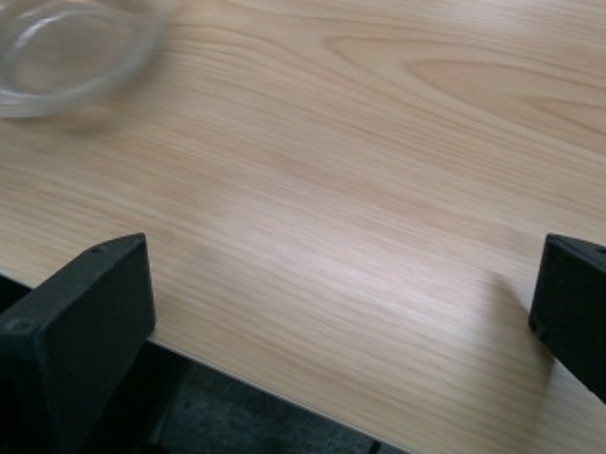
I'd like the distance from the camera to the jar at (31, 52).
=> I'd say 5.4 inches.
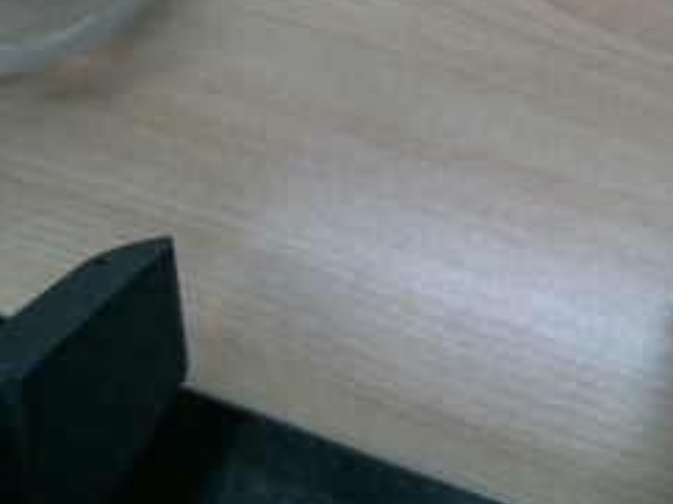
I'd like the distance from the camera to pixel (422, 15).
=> I'd say 5.3 inches.
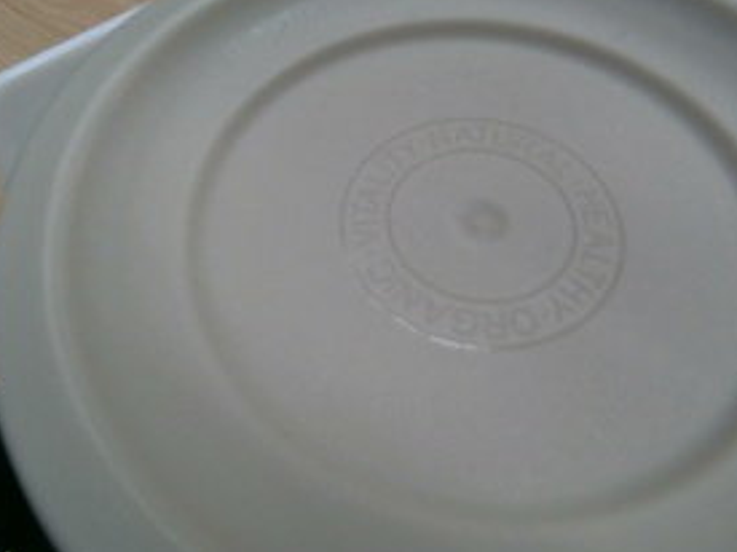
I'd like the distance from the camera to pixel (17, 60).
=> I'd say 10.6 inches.
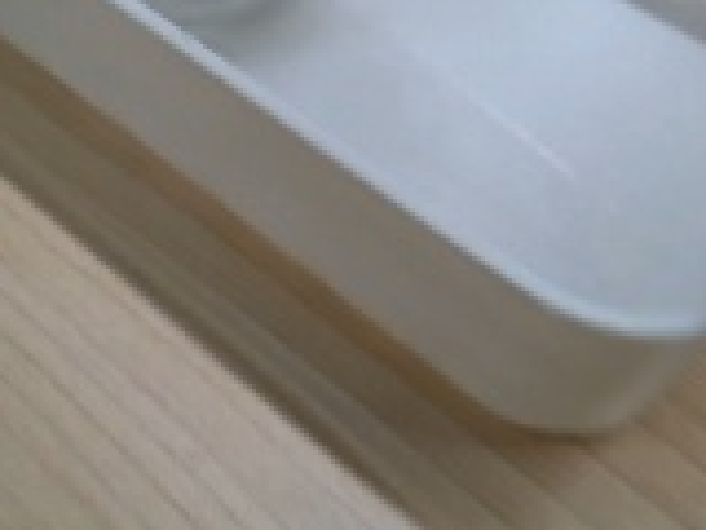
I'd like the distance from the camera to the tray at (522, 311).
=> I'd say 5.1 inches.
